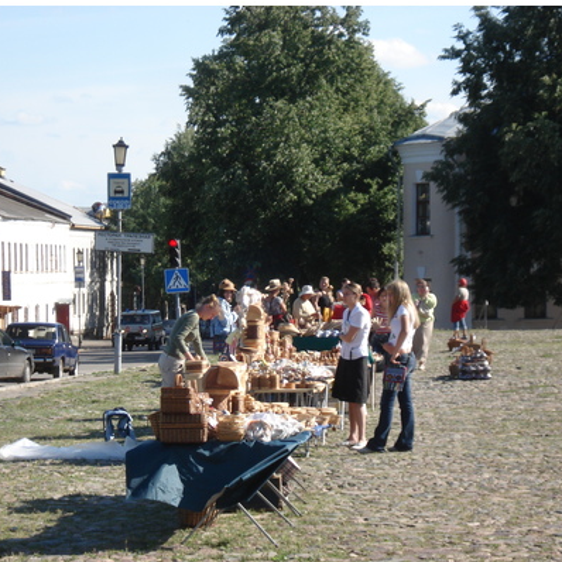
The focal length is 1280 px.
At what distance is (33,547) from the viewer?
9.24 m

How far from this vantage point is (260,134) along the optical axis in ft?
178

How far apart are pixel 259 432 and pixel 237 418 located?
35cm

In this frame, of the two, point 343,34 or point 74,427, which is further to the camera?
point 343,34

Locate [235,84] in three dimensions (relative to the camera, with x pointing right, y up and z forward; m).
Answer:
(-2.01, 8.60, 56.22)

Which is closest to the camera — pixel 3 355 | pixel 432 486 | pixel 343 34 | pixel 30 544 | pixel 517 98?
pixel 30 544

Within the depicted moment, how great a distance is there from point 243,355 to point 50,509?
5569mm

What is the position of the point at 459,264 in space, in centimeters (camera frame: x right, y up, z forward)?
(752, 68, 5420)

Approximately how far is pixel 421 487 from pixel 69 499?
10.6 ft

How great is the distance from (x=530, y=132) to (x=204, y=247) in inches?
612

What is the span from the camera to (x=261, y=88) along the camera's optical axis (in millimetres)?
56340

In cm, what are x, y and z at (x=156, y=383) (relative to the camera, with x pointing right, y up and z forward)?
(-269, -221, 2750)

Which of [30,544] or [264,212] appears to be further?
[264,212]

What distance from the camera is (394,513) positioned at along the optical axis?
1050cm

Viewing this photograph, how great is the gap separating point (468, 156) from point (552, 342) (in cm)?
1583

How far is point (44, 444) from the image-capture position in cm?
1573

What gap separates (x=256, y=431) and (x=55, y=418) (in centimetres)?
980

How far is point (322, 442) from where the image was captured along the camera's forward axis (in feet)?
49.5

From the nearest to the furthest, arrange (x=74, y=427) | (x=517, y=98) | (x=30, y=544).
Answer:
(x=30, y=544), (x=74, y=427), (x=517, y=98)

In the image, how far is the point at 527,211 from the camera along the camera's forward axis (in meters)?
51.9

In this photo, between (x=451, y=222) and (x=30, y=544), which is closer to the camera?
(x=30, y=544)

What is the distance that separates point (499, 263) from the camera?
52.0 m

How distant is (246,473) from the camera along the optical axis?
901cm
